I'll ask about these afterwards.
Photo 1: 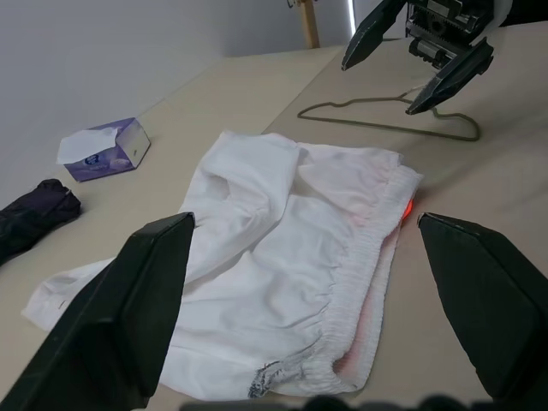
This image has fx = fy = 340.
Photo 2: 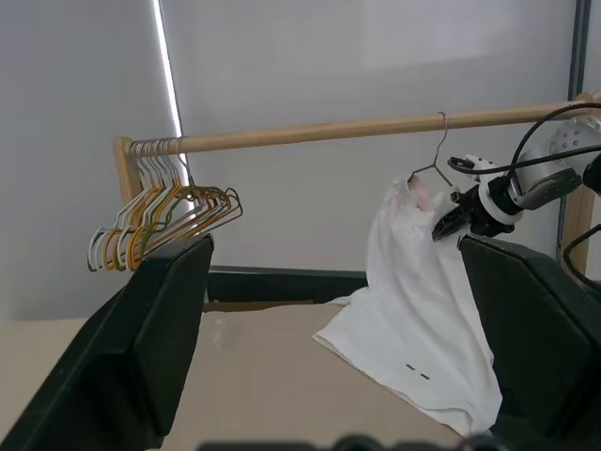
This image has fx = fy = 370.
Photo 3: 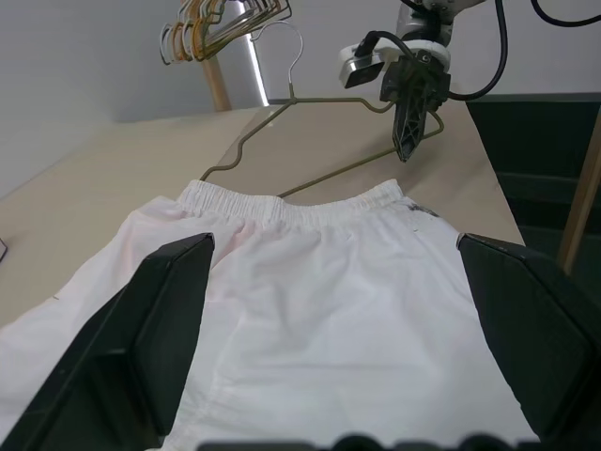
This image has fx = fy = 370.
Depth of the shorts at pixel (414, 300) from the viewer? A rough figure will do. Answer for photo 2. roughly 558mm
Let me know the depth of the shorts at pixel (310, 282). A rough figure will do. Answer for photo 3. roughly 315mm
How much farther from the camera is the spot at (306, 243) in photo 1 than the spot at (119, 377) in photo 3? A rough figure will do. 261mm
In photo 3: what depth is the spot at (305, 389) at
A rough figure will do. roughly 240mm
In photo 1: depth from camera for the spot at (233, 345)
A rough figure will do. roughly 256mm
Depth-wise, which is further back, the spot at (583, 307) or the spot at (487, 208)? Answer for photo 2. the spot at (487, 208)
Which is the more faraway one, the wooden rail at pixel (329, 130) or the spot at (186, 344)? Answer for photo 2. the wooden rail at pixel (329, 130)
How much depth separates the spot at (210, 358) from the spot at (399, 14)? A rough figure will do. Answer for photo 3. roughly 105mm
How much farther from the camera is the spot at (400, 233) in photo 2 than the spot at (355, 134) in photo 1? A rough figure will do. 133mm
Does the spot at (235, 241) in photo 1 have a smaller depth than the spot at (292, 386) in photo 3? no
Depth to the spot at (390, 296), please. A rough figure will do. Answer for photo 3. roughly 289mm
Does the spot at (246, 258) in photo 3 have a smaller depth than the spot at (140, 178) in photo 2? yes
